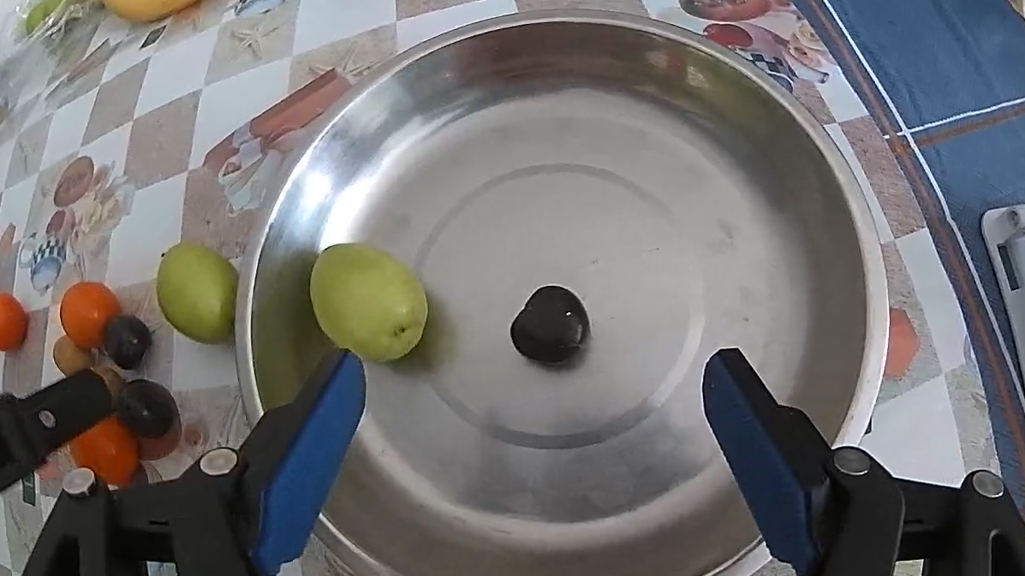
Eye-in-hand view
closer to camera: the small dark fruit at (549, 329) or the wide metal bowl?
the small dark fruit
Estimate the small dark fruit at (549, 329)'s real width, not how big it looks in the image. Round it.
2 cm
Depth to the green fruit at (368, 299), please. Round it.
17 cm
